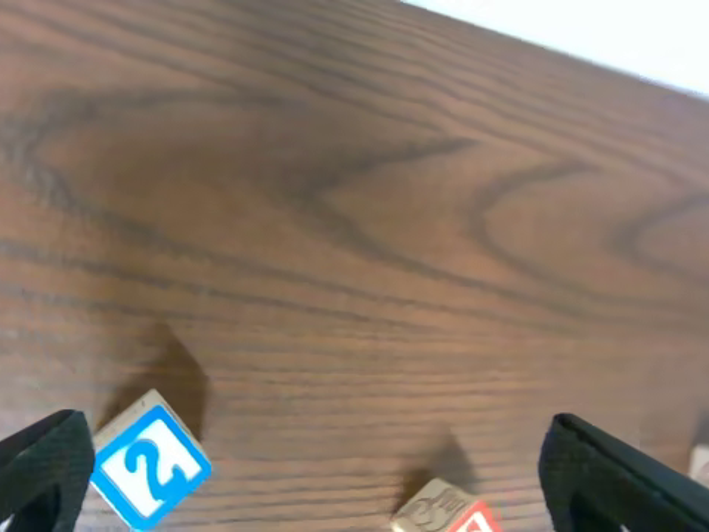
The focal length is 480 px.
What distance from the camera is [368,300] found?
220 millimetres

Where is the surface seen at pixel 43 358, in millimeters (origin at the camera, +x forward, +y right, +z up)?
(161, -111, -33)

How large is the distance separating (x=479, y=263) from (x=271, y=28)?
0.15m

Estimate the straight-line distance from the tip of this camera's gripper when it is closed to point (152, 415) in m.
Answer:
0.08

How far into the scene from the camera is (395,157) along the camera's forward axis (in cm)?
23.3

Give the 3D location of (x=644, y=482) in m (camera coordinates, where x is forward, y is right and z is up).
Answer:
(0.071, 0.041, -0.031)

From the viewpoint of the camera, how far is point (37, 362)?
160 millimetres

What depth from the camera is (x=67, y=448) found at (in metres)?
0.08

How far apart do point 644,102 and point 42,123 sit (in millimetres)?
339

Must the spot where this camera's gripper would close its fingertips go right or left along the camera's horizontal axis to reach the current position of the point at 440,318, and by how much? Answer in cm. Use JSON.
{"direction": "right", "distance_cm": 5.1}

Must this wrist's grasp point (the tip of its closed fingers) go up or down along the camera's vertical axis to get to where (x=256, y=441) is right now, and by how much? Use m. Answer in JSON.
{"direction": "down", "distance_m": 0.037}

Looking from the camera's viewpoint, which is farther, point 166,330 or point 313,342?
point 313,342

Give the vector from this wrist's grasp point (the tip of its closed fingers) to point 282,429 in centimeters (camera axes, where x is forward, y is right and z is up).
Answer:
(10.3, -2.1, -3.4)

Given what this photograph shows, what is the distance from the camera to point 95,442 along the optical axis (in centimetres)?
14.4

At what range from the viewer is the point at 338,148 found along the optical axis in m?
0.22

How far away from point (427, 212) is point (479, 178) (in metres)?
0.04

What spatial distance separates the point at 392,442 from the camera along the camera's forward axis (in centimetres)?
21.9

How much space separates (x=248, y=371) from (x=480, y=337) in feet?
0.39

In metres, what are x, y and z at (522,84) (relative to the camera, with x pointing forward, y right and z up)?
(0.274, 0.092, 0.100)

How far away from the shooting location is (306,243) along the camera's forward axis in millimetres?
209

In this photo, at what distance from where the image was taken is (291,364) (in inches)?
7.92

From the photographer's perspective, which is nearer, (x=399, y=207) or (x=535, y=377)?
(x=399, y=207)

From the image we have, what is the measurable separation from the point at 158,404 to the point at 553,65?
27.4 cm

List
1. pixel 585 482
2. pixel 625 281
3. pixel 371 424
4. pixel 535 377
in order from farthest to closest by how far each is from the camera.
pixel 625 281 → pixel 535 377 → pixel 371 424 → pixel 585 482

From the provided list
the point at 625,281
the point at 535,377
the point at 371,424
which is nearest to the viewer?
the point at 371,424

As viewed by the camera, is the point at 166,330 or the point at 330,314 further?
the point at 330,314
